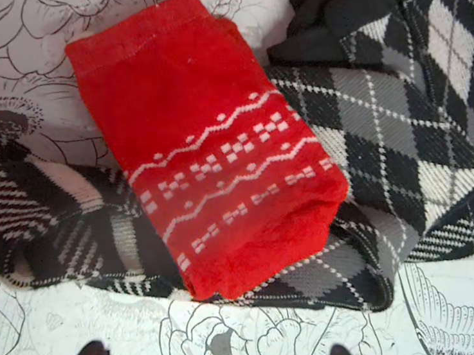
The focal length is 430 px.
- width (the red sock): 7.4 centimeters.
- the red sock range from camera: 18.2 centimeters.
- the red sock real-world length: 12.0 centimeters.
